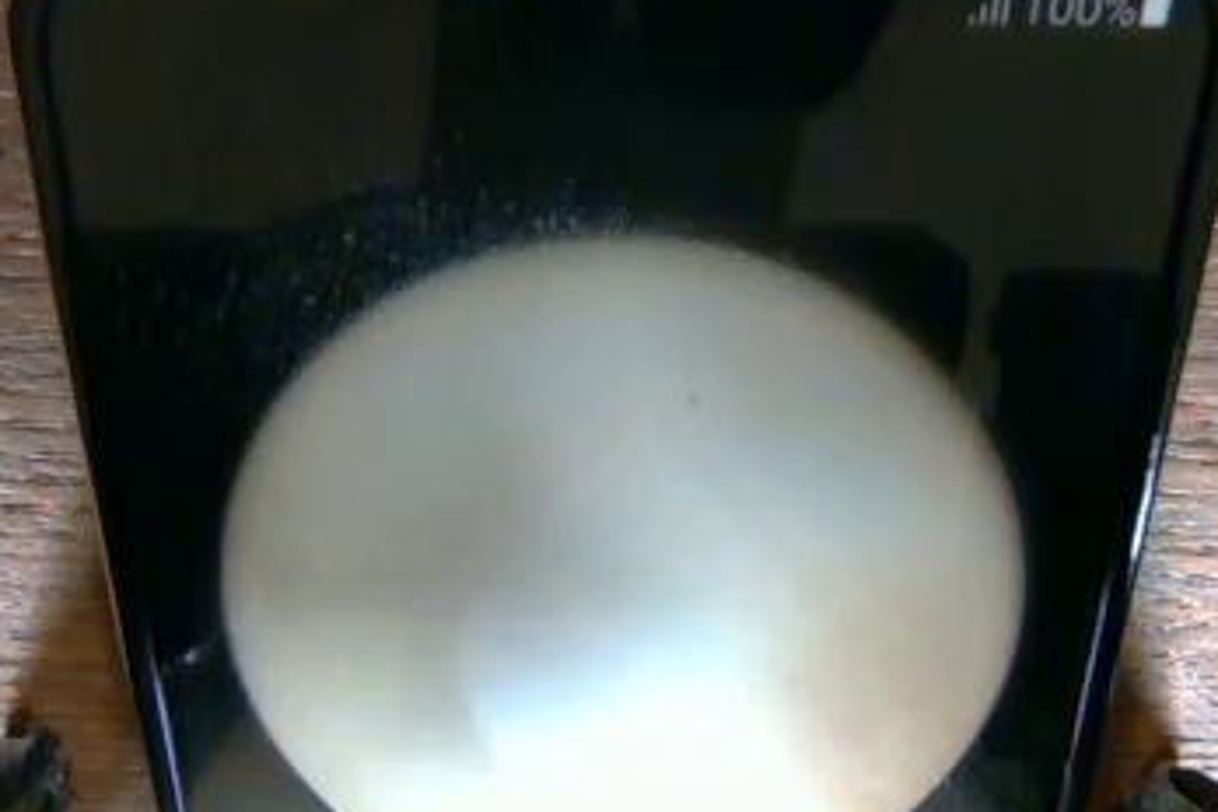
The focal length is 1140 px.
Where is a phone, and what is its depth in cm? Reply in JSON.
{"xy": [379, 78], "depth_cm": 6.8}
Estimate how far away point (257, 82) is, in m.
0.07
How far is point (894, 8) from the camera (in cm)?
6.6
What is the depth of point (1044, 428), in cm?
7.7
